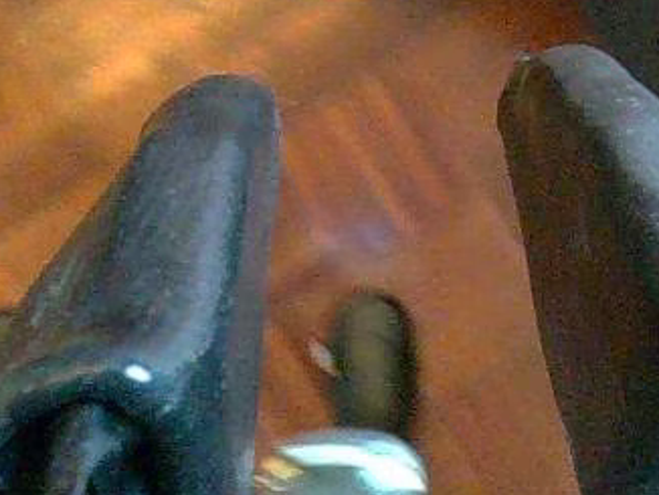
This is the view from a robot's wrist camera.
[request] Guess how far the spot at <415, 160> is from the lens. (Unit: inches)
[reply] 26.5 in.
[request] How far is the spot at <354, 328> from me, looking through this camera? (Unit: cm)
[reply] 66.9 cm.
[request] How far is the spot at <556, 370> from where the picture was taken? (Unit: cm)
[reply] 8.5 cm.
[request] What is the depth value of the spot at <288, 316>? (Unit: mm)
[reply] 700 mm.
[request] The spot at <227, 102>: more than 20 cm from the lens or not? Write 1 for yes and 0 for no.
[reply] 0
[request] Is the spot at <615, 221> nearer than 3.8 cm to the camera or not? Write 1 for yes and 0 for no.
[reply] 0
